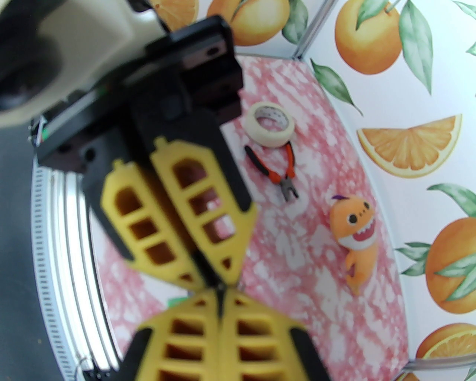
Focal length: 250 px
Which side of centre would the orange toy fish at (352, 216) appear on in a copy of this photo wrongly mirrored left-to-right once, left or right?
left

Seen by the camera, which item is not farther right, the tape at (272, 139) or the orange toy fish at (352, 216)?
the tape

